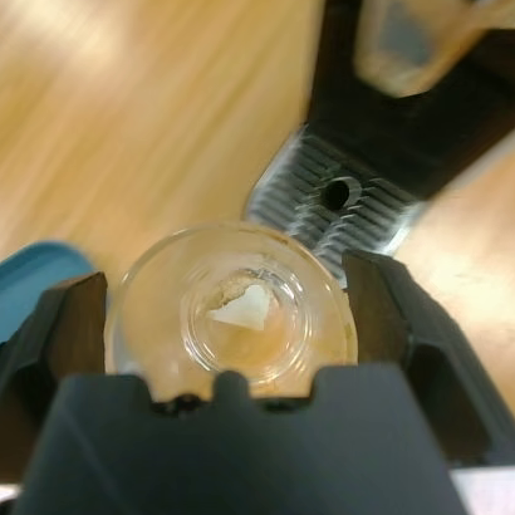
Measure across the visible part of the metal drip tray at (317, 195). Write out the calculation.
Actual size ≈ 8.3 cm
Edge pixels: (269, 166), (393, 251)
Apparent size = √((393 - 269)² + (251 - 166)²) = 150 px
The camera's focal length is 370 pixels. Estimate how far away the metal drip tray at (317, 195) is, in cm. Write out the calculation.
Distance = focal length · actual size / apparent size = 370 · 8.3 / 150 = 20.5 cm
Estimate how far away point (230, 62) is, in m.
0.249
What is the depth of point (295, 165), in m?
0.212
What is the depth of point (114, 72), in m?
0.260
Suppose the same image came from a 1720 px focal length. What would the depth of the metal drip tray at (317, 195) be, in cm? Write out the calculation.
Distance = focal length · actual size / apparent size = 1720 · 8.3 / 150 = 95.2 cm
